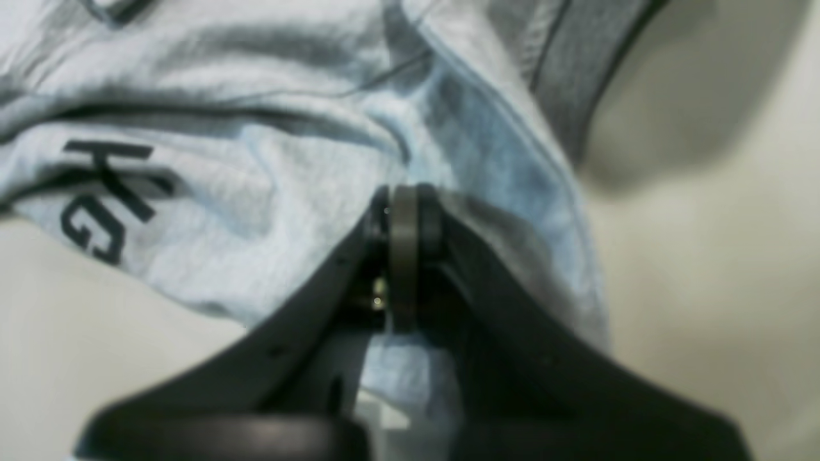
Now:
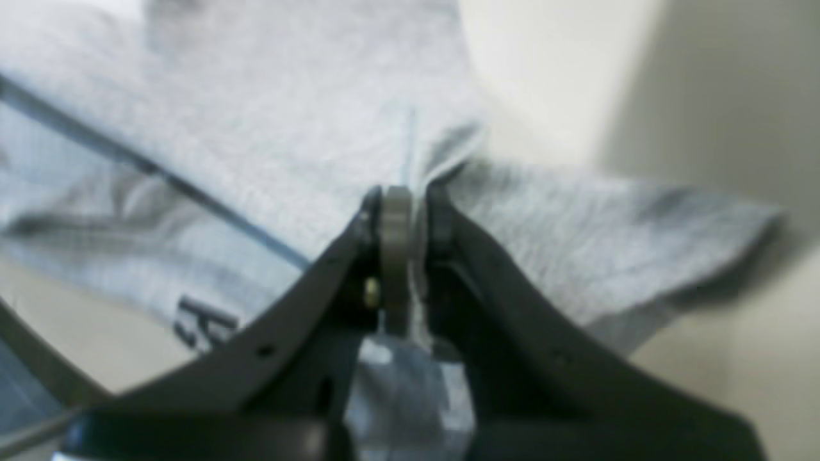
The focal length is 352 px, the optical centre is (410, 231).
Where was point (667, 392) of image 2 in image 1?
on the gripper
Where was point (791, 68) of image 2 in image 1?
out of view
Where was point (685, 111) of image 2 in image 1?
out of view
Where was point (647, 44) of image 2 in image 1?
out of view
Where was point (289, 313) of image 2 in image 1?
on the gripper
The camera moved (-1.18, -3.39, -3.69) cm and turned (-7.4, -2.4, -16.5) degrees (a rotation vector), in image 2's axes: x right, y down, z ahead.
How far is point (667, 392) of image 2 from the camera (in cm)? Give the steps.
Same point in image 1: it moves with the camera, so can't triangulate
Depth by eye: about 5.0 cm
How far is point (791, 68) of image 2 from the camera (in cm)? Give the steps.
Same point in image 1: out of view, so can't triangulate
Depth by eye: about 12.5 cm
